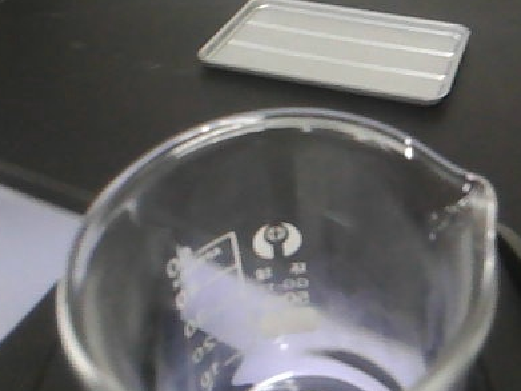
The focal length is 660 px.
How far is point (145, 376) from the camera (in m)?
0.097
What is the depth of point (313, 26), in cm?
67.2
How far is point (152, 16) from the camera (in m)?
0.713
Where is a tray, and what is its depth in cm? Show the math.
Pixel: (393, 56)
Opposite edges: (221, 29), (457, 67)
Span in pixels = sqrt((457 - 221)**2 + (67 - 29)**2) = 239 px
Actual span ~ 23.3 cm
Depth = focal length * actual span / span in pixels = 660 * 23.3 / 239 = 64.3 cm
